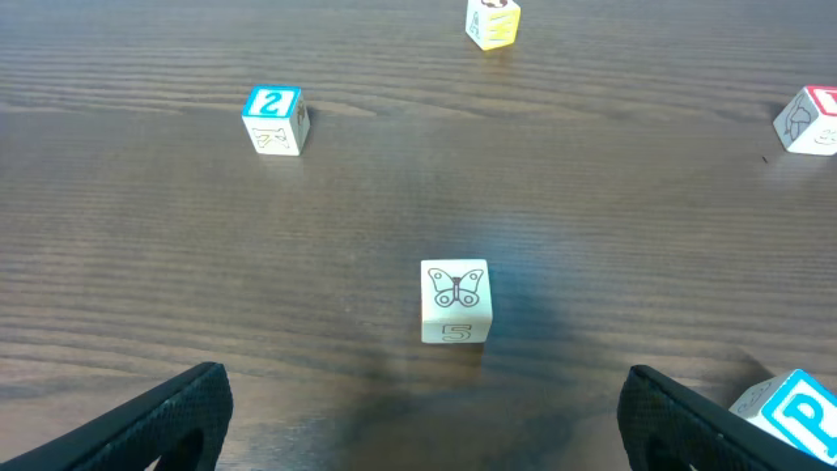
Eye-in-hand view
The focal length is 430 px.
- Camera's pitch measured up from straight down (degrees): 34
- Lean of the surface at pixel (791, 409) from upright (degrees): 89
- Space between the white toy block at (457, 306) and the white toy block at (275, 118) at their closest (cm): 12.4
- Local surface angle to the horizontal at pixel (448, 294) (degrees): 3
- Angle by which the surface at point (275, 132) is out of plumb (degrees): 2
